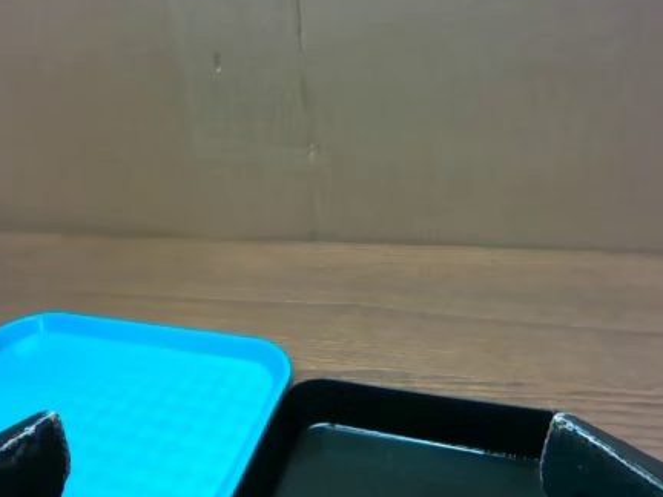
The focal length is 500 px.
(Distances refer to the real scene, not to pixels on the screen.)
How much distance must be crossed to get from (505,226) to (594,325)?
0.181 meters

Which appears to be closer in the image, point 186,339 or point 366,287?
point 186,339

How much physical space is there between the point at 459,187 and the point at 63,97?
519 millimetres

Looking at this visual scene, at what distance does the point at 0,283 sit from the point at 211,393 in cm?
38.1

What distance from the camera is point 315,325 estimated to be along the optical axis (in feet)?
1.546

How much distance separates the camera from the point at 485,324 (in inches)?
18.22

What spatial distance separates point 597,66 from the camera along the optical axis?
0.513m

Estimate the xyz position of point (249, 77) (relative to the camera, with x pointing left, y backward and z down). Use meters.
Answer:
(0.097, -0.580, -0.200)

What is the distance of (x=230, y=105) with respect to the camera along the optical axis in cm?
59.8

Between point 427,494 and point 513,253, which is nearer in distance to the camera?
point 427,494

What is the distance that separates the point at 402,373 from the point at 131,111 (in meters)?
0.474

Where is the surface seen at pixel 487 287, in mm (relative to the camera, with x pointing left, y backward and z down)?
(-160, -523, 41)

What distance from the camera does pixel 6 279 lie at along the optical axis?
596mm

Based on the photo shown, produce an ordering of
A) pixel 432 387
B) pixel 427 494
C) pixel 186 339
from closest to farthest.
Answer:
pixel 427 494, pixel 432 387, pixel 186 339

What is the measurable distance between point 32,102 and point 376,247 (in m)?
0.499

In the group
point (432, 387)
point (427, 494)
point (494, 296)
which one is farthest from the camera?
point (494, 296)

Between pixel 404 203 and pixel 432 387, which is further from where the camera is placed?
pixel 404 203

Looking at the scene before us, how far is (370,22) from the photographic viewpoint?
0.534 meters

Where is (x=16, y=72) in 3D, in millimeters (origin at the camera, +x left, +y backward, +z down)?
(416, -633, -232)

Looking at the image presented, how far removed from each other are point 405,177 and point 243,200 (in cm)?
21.2

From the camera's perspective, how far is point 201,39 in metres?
0.568

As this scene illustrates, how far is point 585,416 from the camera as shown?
0.351m

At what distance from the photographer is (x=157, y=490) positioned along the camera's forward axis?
301 millimetres
